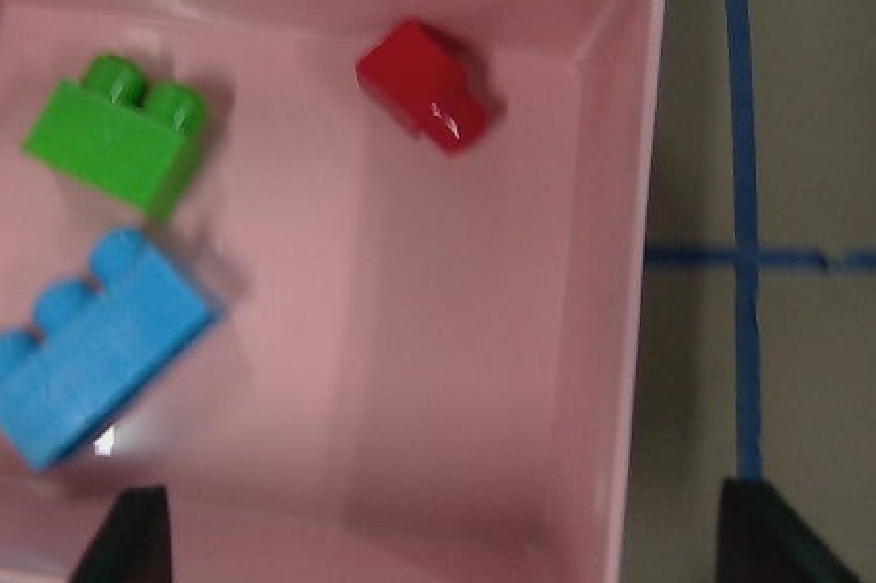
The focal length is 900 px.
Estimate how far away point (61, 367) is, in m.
0.372
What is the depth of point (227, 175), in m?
0.415
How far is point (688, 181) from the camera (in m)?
0.400
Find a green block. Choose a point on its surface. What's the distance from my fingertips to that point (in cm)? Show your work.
Where the fingertips would meet: at (440, 510), depth ≈ 16.0 cm
Green block: at (117, 132), depth ≈ 39.1 cm
Ahead = object depth - fingertip depth = 39.1 - 16.0 = 23.1 cm
Right of the fingertips ≈ -12.5 cm
Down from the fingertips ≈ -7.8 cm
Total distance = √(ahead² + right² + down²) = √(23.1² + (-12.5)² + (-7.8)²) = 27.4 cm
